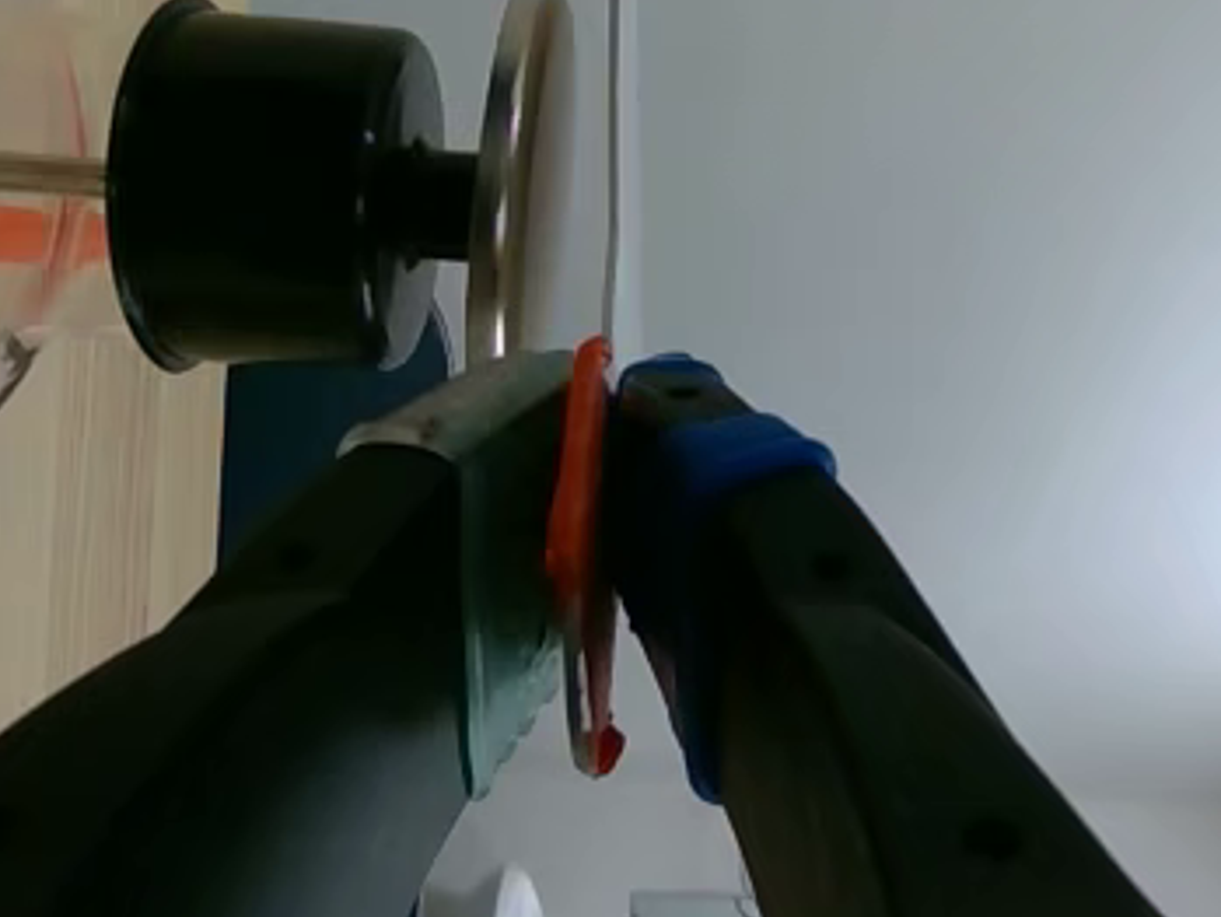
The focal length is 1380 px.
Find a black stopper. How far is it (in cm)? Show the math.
Location: (288, 197)
Opposite edges: (106, 183), (474, 183)
Apparent size = 474 - 106 = 368 px
True size ≈ 3.5 cm
Depth = focal length · true size / apparent size = 1380 · 3.5 / 368 = 13.1 cm
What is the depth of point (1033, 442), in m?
1.75
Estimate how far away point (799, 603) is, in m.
0.09
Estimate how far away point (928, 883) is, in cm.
6.3
